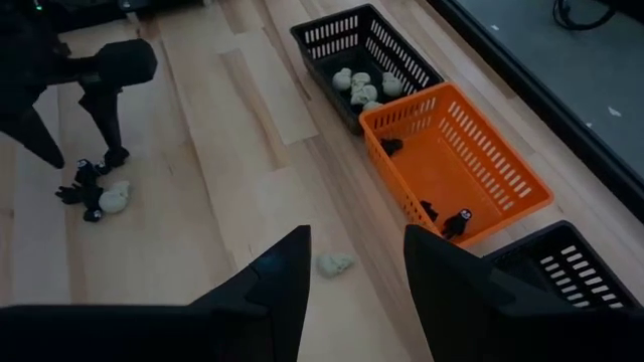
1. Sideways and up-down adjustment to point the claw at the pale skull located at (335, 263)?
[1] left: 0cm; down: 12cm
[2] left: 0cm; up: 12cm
[1] left: 0cm; down: 12cm
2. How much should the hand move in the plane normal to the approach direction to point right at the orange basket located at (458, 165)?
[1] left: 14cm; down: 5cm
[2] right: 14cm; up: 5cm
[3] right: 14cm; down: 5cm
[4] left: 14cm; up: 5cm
[3] right: 14cm; down: 5cm
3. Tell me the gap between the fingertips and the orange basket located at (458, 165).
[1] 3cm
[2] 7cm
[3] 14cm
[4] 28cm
[4] 28cm
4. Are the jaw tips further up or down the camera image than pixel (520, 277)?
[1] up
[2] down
[1] up
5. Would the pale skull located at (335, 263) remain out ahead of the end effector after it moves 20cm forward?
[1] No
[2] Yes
[1] No
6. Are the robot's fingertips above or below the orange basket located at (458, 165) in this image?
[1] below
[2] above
[1] below
